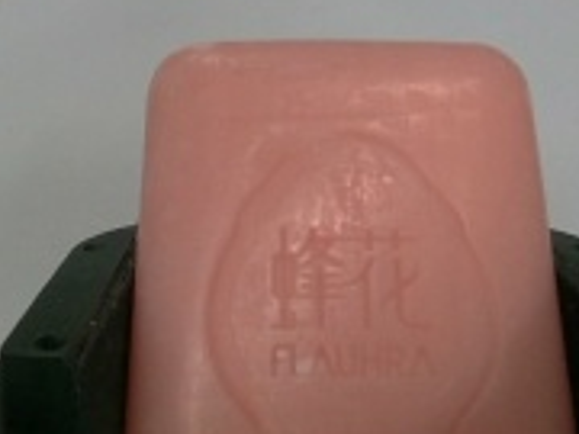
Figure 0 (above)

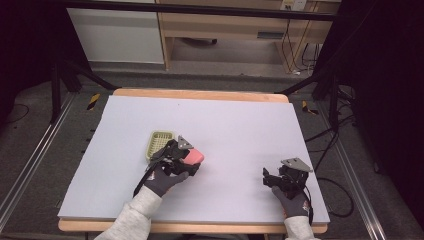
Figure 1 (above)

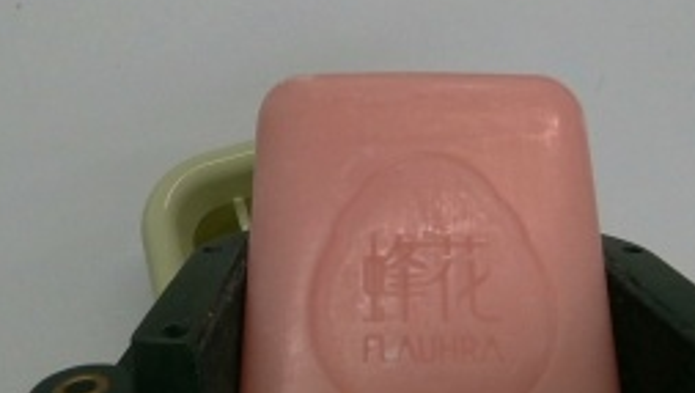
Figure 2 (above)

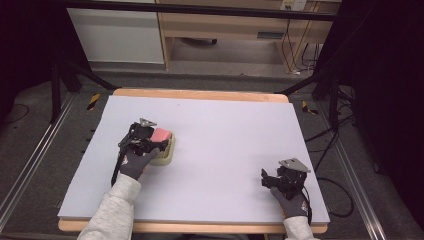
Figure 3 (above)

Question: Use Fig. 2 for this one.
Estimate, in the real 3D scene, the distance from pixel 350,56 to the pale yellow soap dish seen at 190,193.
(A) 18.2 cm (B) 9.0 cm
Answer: B

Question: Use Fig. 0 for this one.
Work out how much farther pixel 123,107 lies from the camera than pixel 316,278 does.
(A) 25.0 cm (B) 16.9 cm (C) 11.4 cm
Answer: C

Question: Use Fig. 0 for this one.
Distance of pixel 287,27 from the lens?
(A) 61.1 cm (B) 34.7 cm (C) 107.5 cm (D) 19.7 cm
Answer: D

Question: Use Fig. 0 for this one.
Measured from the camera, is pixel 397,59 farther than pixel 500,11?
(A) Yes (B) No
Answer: B

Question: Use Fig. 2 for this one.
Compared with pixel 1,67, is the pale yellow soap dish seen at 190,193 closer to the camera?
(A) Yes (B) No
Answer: A

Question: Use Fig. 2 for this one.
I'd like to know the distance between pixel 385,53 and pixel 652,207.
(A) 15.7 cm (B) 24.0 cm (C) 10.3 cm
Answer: C

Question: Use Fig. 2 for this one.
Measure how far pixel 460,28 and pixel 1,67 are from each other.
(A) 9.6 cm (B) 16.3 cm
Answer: B

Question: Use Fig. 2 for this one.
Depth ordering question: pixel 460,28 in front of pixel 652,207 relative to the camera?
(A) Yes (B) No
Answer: B

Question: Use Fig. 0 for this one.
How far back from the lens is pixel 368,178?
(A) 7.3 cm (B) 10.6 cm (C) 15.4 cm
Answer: A

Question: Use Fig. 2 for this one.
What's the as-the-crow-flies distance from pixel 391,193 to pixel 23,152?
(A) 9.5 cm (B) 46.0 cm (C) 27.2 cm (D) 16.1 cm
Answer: D

